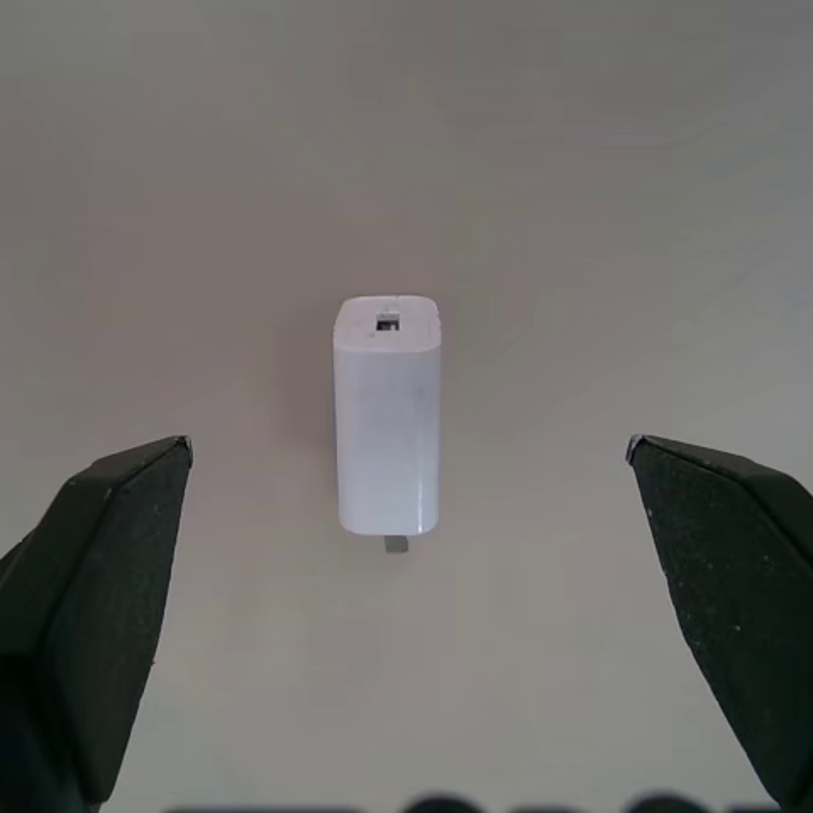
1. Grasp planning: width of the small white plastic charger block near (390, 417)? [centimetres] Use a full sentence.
Measured across, the small white plastic charger block near (390, 417) comes to 2.4 cm.
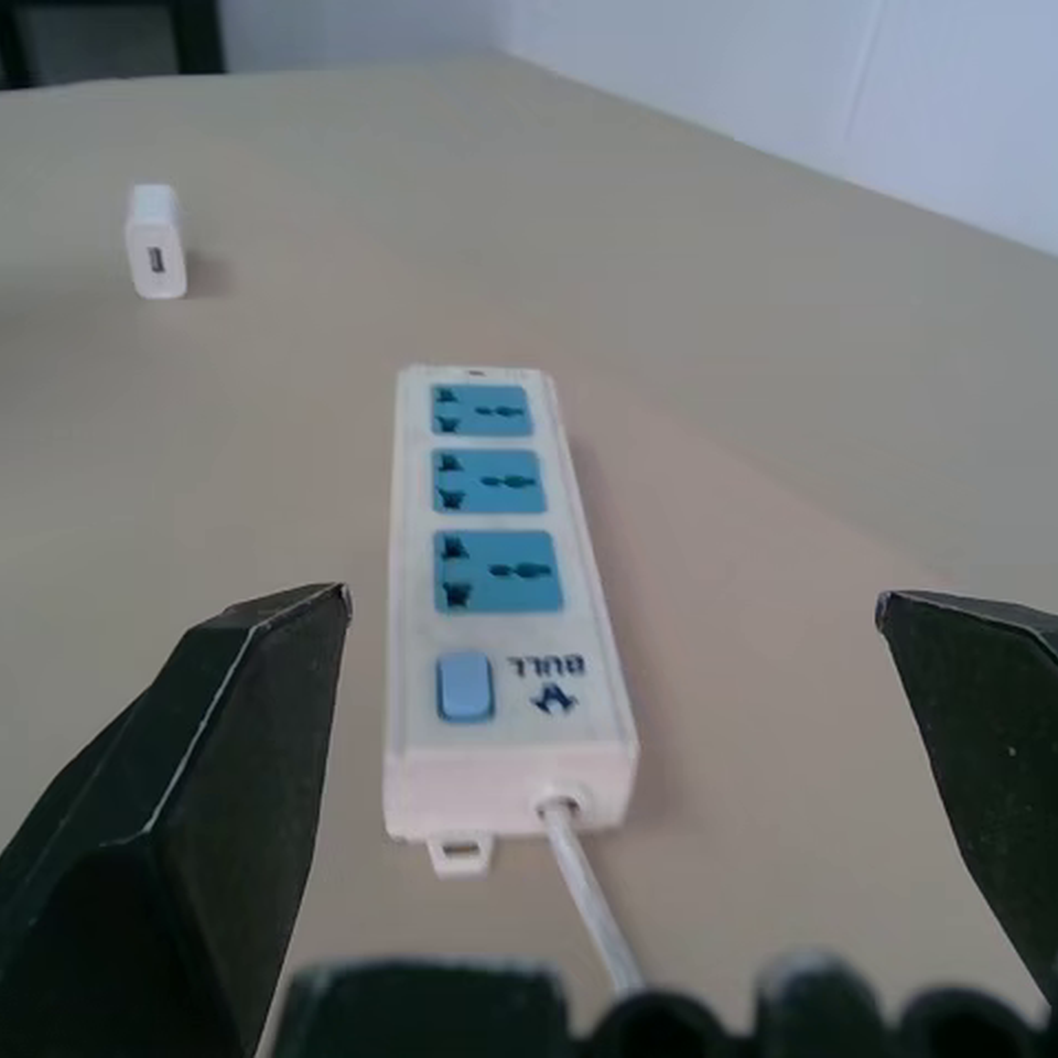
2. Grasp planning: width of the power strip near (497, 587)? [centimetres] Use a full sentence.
Measured across, the power strip near (497, 587) comes to 5.5 cm.
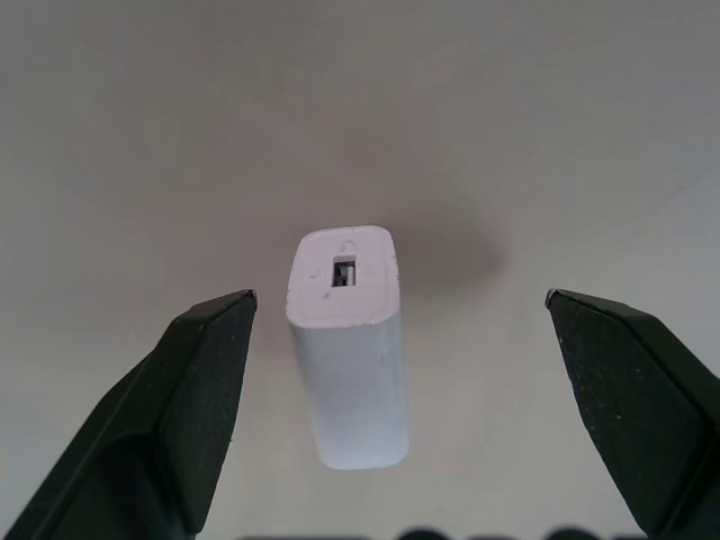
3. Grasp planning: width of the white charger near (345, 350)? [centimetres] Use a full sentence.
Measured across, the white charger near (345, 350) comes to 2.3 cm.
